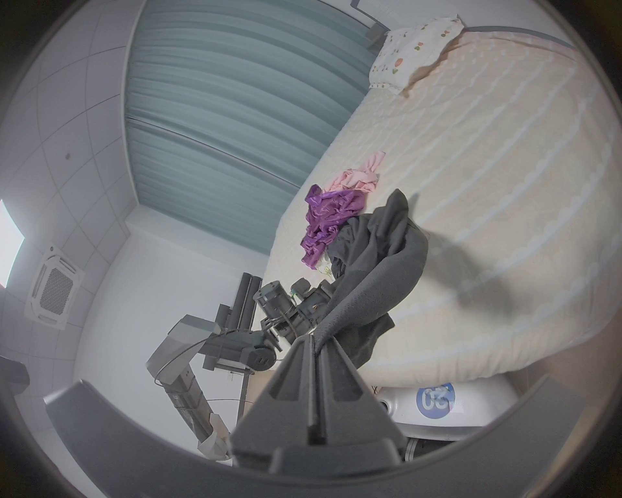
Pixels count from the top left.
- Distance (the spot at pixel [231, 195], the spot at pixel [402, 320]) (meters): 2.35
- camera depth of the spot at pixel [280, 116] (meters): 1.30
- farther from viewpoint the spot at pixel [254, 287] vs the spot at pixel [402, 320]: spot at pixel [254, 287]
